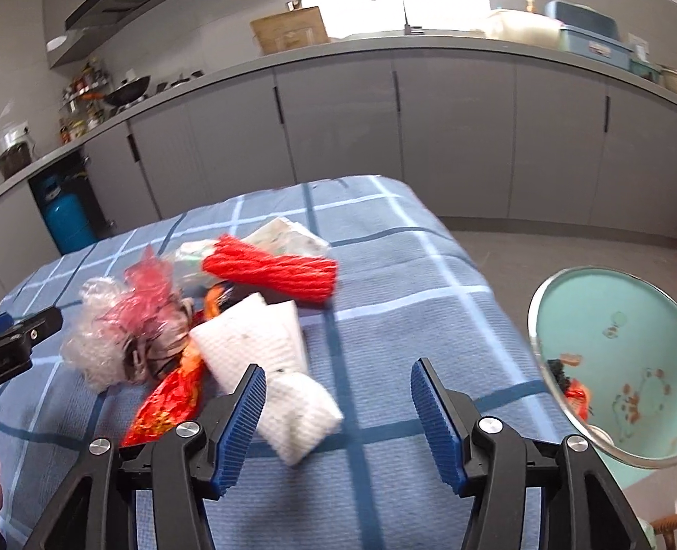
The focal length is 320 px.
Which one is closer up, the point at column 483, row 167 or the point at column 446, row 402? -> The point at column 446, row 402
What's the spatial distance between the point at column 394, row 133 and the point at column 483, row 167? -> 35.1 centimeters
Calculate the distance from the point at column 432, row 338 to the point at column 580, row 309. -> 20.3 centimeters
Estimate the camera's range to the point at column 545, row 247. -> 107.3 centimeters
